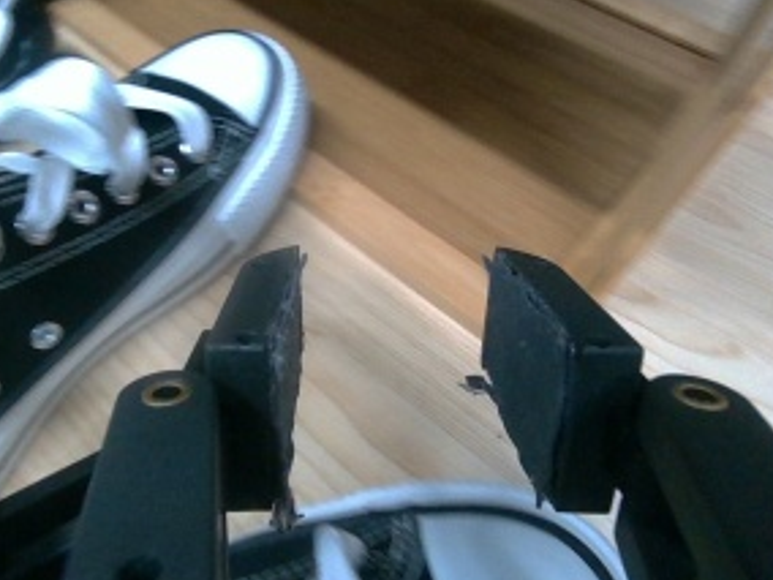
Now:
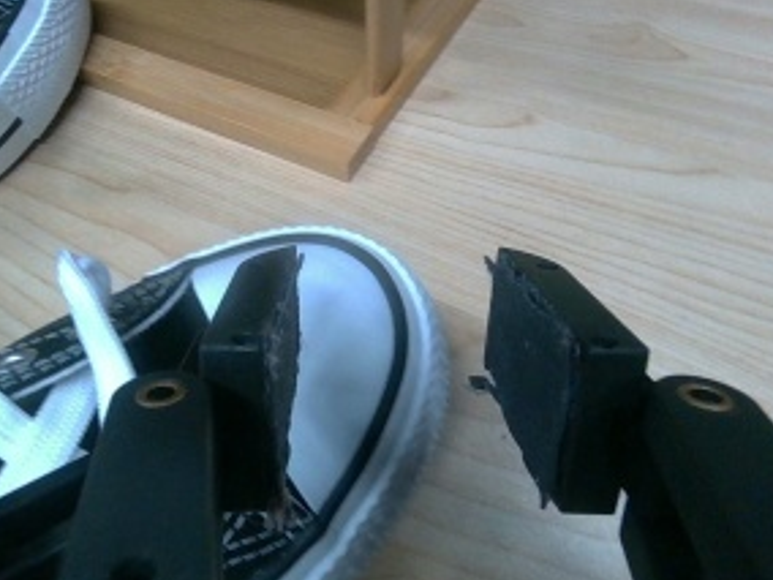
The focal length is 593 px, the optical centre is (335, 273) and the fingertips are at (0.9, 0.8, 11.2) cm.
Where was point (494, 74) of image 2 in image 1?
[702, 284]
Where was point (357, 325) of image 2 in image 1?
out of view
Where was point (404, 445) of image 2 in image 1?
out of view
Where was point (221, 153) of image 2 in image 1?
[414, 314]
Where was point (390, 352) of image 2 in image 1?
out of view
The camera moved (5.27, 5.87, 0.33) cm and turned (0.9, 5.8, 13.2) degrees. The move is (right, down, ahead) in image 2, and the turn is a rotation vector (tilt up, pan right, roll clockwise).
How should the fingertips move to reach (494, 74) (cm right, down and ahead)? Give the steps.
Same point in image 1: (702, 284)
Lens distortion: small
Without the rotation = (702, 284) rotated by (-0.9, -5.8, -13.2) degrees = (618, 220)
Shift in y = 220 − 74 = 146 px
Pixels from centre = 220 − 273 = -53 px
Depth = (focal length × move down − pixels from centre × move ahead) ÷ shift = (593 × 5.87 − (-53) × 0.33) ÷ 146 = (3480.91 − (-17.49)) ÷ 146 = 3498.4 ÷ 146 = 24.0 cm
Right of the camera = (x − centre x) × depth ÷ focal length = (494 − 335) × 24.0 ÷ 593 = 6.4 cm
Down from the camera = (y − centre y) × depth ÷ focal length = (74 − 273) × 24.0 ÷ 593 = -8.1 cm
From the fingertips = (right, down, depth) − fingertips = (6.4, -8.1, 24.0) − (0.9, 0.8, 11.2) = (5.5, -8.9, 12.8) cm
Between the fingers? no
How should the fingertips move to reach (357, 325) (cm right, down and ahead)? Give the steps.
Same point in image 1: out of view, so can't triangulate
Depth by eye ≈ 12.5 cm
Right of the camera = (x − centre x) × depth ÷ focal length = (357 − 335) × 12.5 ÷ 593 = 0.5 cm
Down from the camera = (y − centre y) × depth ÷ focal length = (325 − 273) × 12.5 ÷ 593 = 1.1 cm
From the fingertips = (right, down, depth) − fingertips = (0.5, 1.1, 12.5) − (0.9, 0.8, 11.2) = (-0.4, 0.3, 1.3) cm
Between the fingers? maybe
